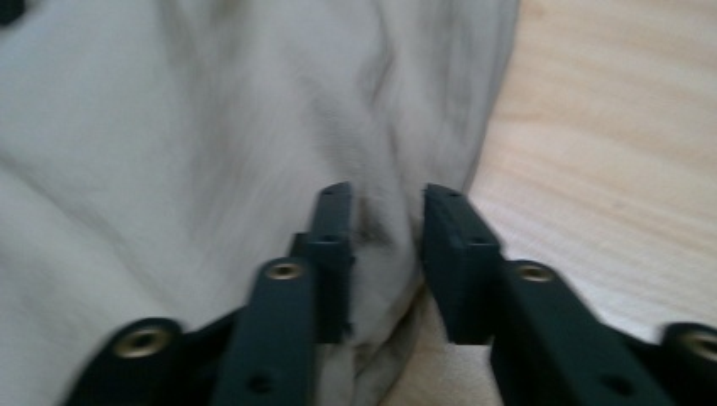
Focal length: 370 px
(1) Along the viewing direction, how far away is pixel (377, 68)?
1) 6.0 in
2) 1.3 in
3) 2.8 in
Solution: 1
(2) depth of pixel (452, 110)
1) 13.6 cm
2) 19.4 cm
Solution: 1
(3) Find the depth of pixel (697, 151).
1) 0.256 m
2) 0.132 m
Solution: 2
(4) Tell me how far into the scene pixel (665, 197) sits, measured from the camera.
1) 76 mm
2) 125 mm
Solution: 2
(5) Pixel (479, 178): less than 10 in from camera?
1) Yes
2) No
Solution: 1
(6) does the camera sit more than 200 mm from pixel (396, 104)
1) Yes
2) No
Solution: 2
